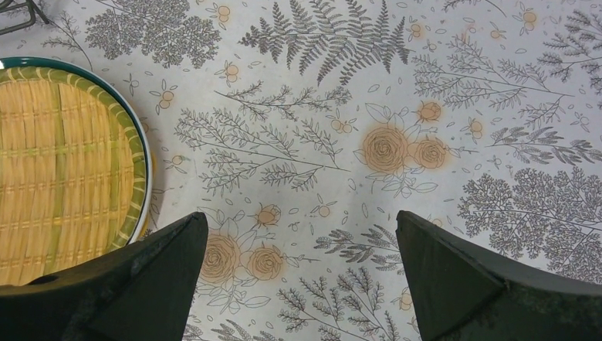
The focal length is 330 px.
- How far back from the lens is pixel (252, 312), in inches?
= 10.4
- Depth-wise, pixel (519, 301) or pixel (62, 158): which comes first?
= pixel (519, 301)
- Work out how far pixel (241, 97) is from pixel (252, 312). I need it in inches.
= 7.1
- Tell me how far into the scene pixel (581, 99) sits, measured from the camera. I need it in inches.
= 12.3
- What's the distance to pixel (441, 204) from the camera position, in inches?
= 11.3
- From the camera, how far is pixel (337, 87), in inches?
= 11.9
